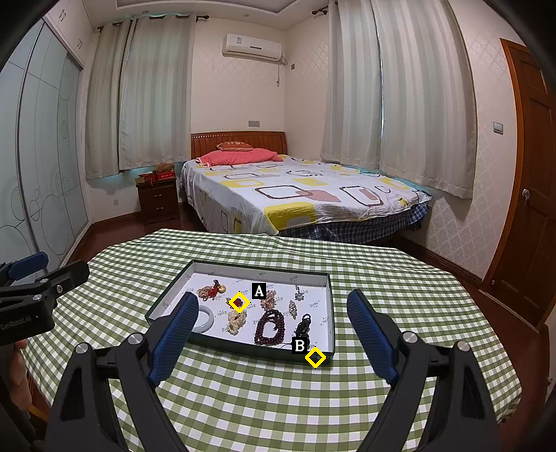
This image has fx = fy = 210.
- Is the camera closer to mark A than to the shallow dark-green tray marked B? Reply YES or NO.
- NO
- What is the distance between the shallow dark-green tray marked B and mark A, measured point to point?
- 19 centimeters
